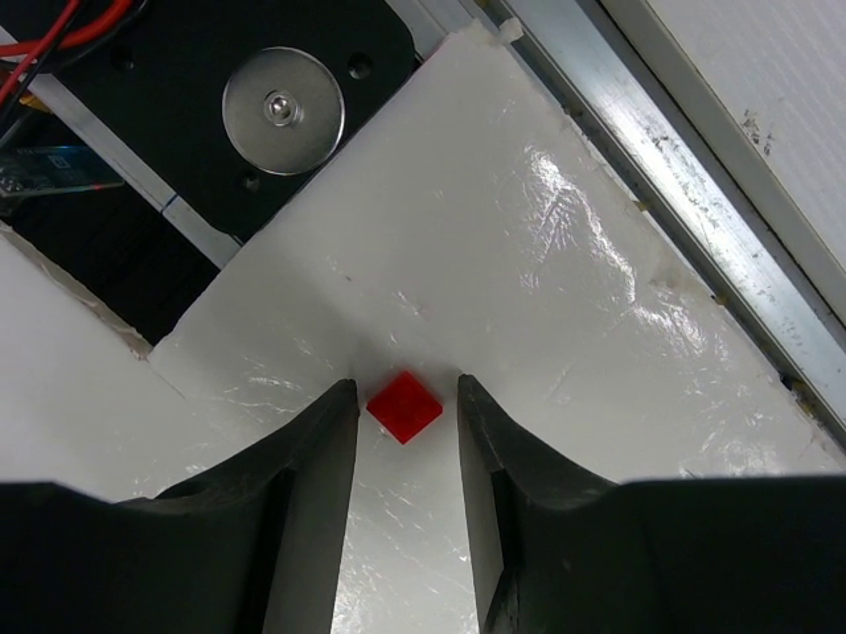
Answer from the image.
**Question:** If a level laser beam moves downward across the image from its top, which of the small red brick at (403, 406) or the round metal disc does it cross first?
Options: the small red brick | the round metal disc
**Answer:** the round metal disc

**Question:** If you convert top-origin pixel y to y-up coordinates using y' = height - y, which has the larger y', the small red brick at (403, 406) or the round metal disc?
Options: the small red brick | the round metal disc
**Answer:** the round metal disc

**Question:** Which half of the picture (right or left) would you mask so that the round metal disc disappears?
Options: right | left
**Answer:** left

